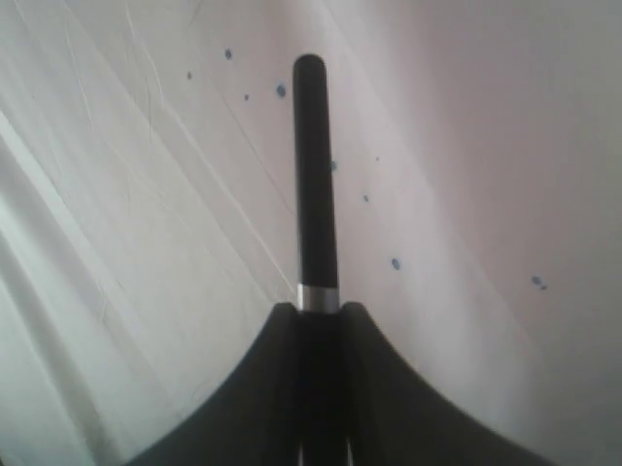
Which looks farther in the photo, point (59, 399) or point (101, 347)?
point (59, 399)

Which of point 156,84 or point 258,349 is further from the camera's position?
point 156,84

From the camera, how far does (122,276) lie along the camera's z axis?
674 mm

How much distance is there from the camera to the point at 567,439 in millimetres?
359

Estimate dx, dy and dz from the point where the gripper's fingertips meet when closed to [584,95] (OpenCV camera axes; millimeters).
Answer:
(156, -101, 157)

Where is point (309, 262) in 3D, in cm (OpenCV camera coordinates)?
(0.0, 1.2, 10.9)

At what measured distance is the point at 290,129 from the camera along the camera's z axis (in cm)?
41.9

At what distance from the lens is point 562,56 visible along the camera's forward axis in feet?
0.907

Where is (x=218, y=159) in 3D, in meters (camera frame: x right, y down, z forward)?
(-0.093, -0.053, 0.485)

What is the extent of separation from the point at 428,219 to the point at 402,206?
0.023 meters

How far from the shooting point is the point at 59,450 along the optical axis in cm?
108.7

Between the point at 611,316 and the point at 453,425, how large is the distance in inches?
11.87

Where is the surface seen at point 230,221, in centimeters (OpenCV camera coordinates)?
(-8.4, 1.0, 50.7)

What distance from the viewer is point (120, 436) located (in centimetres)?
86.7

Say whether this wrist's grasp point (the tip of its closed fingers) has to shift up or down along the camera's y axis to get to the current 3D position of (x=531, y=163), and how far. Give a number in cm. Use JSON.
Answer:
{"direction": "up", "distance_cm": 6.5}

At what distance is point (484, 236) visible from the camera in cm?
34.5

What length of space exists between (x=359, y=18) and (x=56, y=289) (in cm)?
71.1

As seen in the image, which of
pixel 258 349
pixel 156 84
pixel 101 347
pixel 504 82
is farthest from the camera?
pixel 101 347

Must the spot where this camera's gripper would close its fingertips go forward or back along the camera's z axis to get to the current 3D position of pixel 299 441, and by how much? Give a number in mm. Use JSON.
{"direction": "back", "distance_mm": 20}

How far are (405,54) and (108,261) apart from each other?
20.89 inches

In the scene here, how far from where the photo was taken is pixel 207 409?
0.076m

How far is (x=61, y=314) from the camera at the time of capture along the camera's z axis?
83.4 centimetres

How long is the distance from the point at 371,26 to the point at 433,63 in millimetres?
53

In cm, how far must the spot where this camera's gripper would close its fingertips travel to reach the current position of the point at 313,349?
1.6

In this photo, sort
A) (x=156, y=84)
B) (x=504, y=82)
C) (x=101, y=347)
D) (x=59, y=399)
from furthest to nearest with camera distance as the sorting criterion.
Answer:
(x=59, y=399) > (x=101, y=347) > (x=156, y=84) > (x=504, y=82)

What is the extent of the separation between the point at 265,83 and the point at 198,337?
353 mm

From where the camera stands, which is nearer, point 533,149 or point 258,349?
point 258,349
